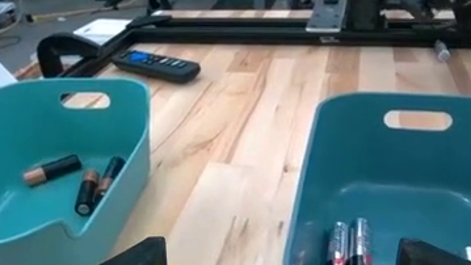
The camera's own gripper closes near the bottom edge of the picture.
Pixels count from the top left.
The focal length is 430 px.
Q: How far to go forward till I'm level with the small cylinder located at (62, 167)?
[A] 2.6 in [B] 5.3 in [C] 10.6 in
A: [C]
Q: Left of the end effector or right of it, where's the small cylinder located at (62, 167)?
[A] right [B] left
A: [B]
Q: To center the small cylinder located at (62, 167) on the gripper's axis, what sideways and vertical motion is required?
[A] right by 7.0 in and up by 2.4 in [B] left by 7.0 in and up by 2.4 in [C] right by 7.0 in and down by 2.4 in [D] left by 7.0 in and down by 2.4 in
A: [D]
